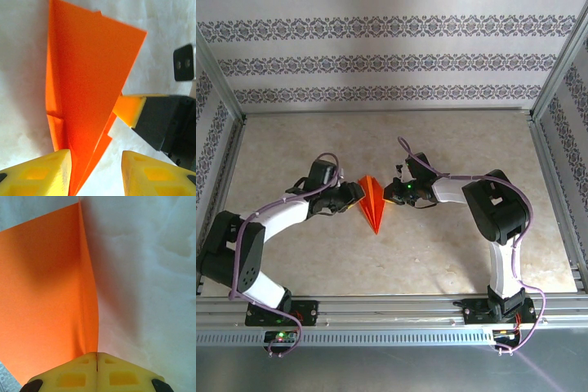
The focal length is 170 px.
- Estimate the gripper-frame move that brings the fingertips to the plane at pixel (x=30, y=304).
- left 4 cm / up 2 cm / forward 2 cm
